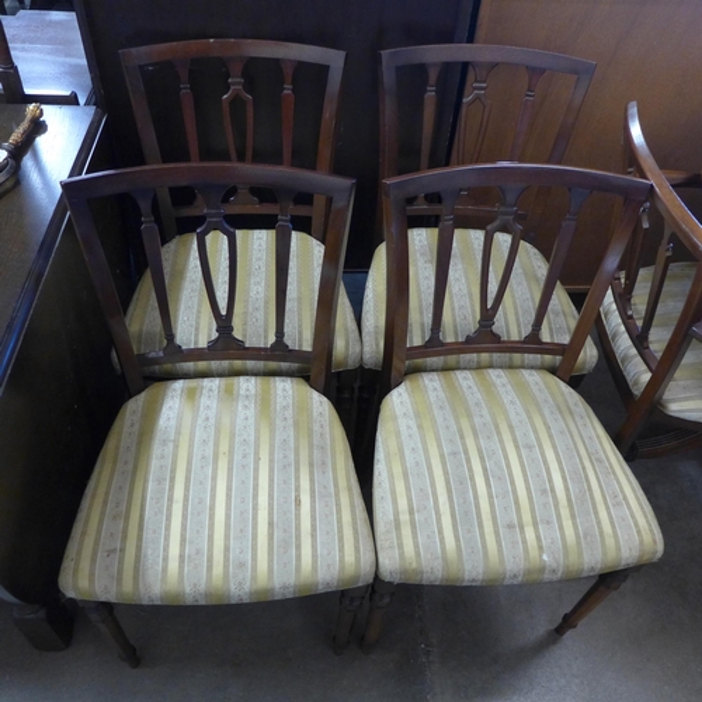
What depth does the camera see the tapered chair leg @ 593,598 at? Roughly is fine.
approximately 168 cm
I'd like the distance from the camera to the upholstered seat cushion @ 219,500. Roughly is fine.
approximately 151 cm
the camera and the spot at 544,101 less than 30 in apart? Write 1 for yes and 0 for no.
0
